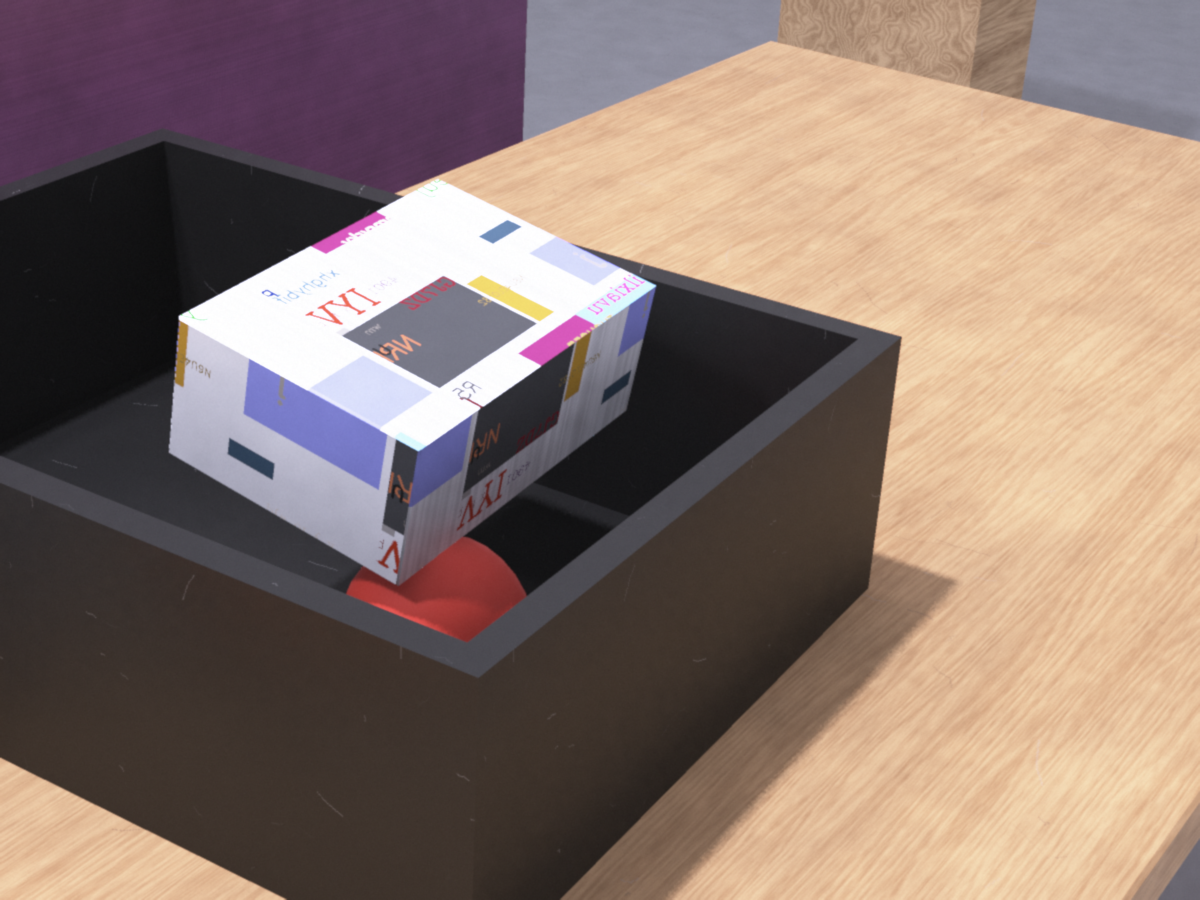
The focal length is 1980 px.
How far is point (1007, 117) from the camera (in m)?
1.46
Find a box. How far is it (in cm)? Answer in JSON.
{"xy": [406, 374], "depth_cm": 70.1}
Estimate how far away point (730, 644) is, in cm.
73.7
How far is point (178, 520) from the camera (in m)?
0.87
